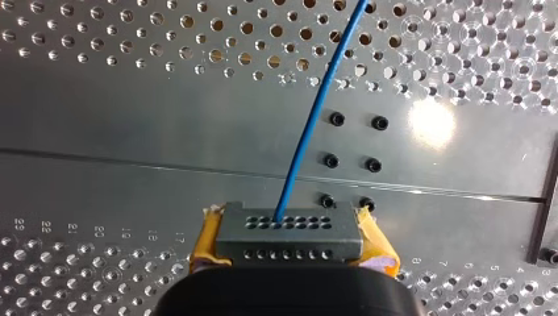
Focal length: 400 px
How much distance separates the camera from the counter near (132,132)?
~28.2 cm
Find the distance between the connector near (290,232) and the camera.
~11.0 cm
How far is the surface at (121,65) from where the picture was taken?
~27.1 cm
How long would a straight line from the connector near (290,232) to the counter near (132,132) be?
~20.8 cm
